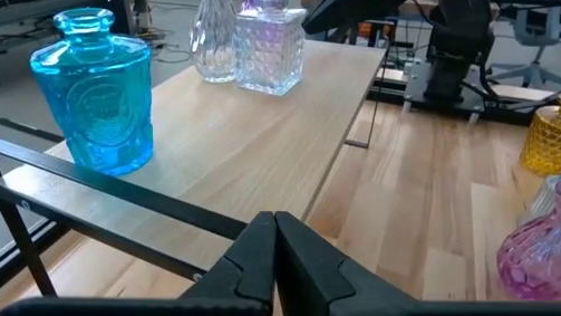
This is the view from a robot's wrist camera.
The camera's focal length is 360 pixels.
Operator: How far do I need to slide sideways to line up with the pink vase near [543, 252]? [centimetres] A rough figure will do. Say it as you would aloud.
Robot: Twenty-four centimetres to the right
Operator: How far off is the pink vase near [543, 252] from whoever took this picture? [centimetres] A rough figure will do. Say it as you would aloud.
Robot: Thirty centimetres
